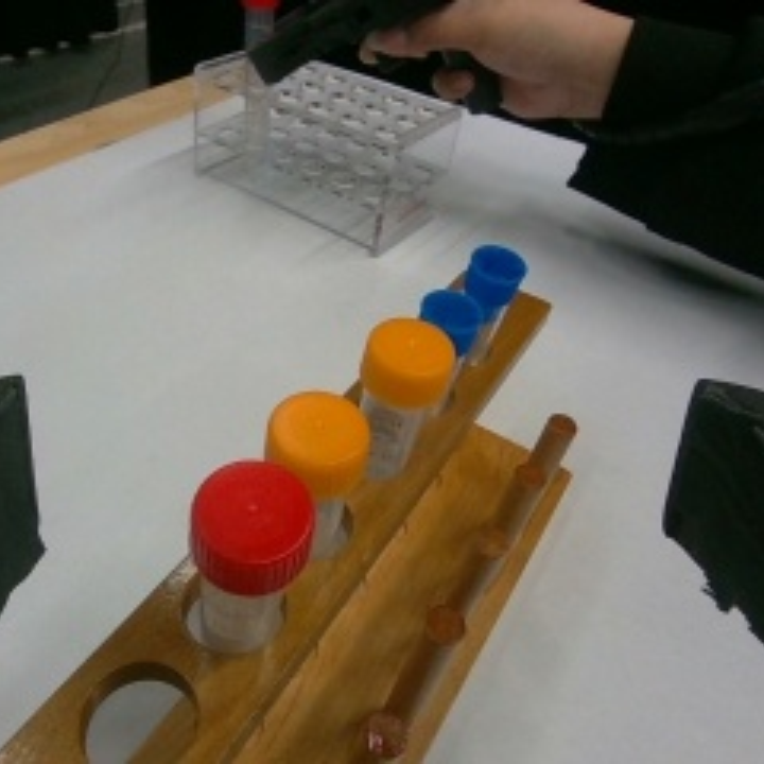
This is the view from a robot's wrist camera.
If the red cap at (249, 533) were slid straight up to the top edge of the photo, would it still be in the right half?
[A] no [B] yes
[A]
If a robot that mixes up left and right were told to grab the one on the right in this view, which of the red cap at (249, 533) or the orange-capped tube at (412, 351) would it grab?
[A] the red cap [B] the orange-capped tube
[A]
